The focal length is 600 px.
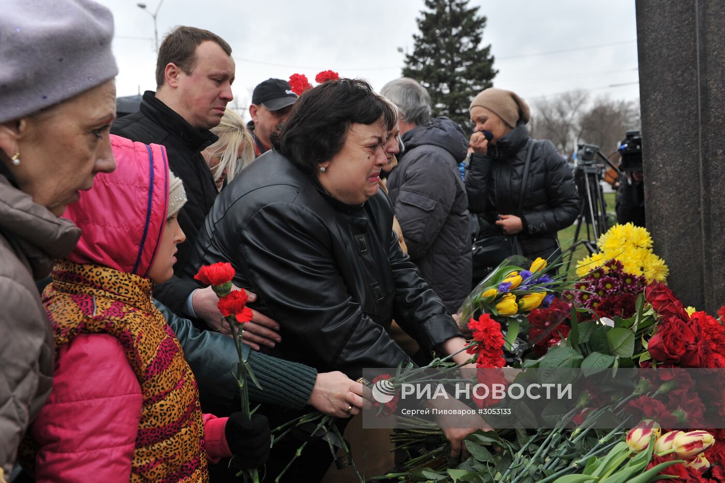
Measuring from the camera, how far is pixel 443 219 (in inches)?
138

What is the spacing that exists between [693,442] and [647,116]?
1909 mm

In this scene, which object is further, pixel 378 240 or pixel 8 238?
pixel 378 240

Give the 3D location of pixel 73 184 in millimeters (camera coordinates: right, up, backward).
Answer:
(-494, 98, -1021)

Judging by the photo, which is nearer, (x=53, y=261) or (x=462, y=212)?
(x=53, y=261)

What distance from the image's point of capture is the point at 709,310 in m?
2.64

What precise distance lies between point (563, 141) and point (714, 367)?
195ft

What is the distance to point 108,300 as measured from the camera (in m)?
1.20

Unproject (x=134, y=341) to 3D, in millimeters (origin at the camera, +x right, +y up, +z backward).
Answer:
(-448, -197, -1177)

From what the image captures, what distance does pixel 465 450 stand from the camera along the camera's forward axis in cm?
170

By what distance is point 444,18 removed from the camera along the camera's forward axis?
114 ft

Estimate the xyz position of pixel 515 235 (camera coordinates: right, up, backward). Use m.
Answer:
(1.01, 0.04, -3.94)

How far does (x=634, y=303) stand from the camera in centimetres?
200

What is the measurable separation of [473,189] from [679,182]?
1.47 metres

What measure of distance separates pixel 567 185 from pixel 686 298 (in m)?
1.33

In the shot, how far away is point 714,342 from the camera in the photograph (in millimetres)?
1647

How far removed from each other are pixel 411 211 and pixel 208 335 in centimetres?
196

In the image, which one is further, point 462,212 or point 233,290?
point 462,212

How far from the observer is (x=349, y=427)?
2129mm

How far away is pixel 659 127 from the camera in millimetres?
2793

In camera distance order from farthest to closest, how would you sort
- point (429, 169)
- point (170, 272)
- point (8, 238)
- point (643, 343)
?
1. point (429, 169)
2. point (643, 343)
3. point (170, 272)
4. point (8, 238)

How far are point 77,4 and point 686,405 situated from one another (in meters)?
1.59

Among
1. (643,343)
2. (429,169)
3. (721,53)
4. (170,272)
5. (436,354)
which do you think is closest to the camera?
(170,272)
